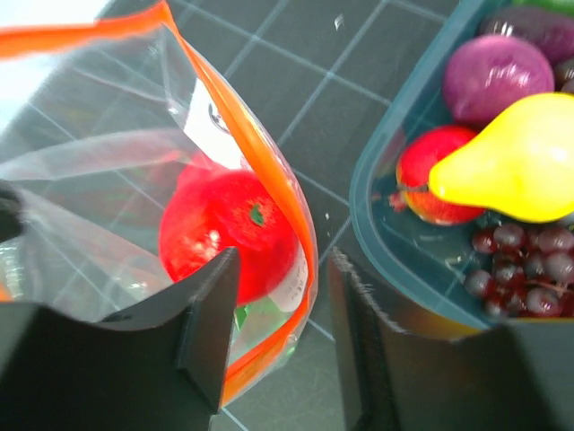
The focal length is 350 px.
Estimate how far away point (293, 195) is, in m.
0.15
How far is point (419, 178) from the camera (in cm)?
25.7
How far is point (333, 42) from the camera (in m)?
0.38
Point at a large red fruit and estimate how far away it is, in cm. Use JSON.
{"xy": [218, 213], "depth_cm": 17.3}
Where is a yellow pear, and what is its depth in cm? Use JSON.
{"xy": [513, 171], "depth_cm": 18.7}
